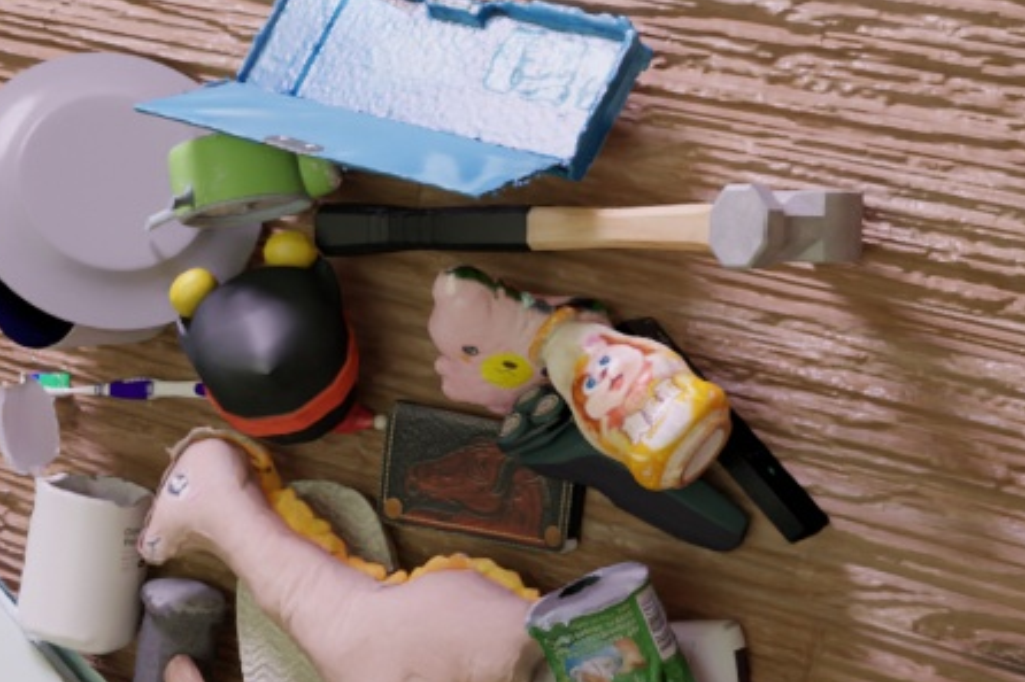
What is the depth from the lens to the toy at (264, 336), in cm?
121.5
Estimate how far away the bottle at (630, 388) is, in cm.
108.7
